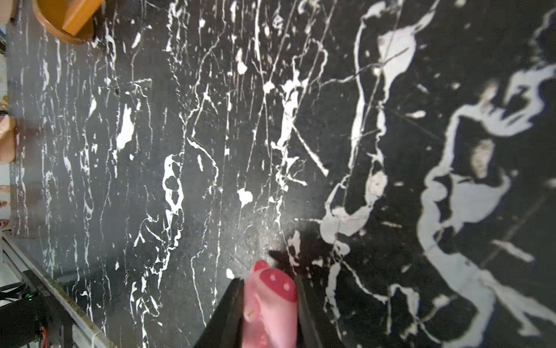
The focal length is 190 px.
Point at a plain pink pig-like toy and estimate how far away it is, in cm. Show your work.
Pixel: (269, 290)
Edge pixels: (243, 304), (297, 304)
Size in the image = 297 − 243 = 54 px
Physical size ≈ 2.1 cm
Depth = focal length × physical size ÷ size in the image = 190 × 2.1 ÷ 54 = 7.4 cm
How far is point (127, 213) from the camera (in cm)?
18.9
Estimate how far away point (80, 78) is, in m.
0.227
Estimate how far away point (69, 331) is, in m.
0.264
